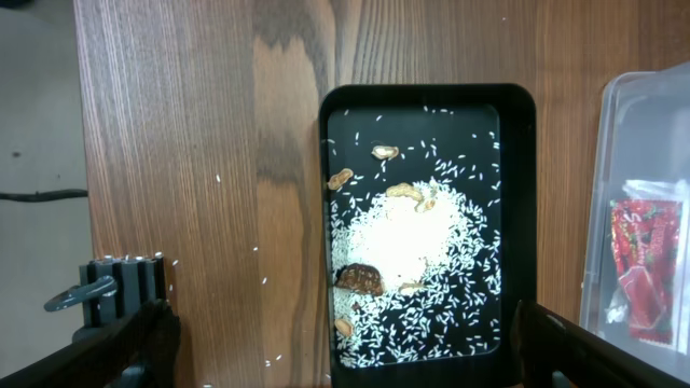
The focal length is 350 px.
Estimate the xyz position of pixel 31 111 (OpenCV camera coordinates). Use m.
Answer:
(-0.925, -0.246, 1.021)

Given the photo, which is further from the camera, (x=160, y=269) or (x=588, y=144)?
(x=588, y=144)

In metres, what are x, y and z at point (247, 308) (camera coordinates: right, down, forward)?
(-0.091, 0.106, 0.324)

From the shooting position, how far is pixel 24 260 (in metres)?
1.038

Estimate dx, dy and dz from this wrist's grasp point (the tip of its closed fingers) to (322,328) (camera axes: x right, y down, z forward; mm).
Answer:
(-21, 93, 238)

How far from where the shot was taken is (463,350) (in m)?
0.348

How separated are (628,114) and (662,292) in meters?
0.176

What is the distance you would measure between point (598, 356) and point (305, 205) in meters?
0.274

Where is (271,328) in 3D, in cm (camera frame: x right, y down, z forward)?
(-7.0, 12.5, 32.7)

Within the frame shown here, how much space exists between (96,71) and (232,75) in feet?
0.373

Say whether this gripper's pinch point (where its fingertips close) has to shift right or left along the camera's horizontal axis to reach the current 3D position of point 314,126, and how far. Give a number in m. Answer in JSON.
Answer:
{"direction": "left", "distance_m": 0.028}

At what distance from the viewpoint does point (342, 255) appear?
12.84 inches

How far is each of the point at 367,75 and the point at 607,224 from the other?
0.926 ft

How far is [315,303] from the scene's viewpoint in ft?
1.085

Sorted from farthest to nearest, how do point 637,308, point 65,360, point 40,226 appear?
point 40,226
point 637,308
point 65,360

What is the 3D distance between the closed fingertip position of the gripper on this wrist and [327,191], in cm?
22.9

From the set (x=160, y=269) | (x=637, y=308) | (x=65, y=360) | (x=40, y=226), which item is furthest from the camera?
(x=40, y=226)

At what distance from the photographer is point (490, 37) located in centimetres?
33.4

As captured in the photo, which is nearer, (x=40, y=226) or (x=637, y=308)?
(x=637, y=308)

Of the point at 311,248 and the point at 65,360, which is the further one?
the point at 311,248

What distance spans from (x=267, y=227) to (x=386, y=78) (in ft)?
0.579

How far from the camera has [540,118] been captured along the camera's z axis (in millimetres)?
345

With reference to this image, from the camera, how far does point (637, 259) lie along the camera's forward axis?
0.338m

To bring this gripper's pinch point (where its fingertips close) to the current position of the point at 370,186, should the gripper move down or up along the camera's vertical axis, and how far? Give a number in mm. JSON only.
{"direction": "up", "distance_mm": 41}

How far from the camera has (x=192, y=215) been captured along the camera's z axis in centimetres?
31.3

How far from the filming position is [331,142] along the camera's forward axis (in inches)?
12.59
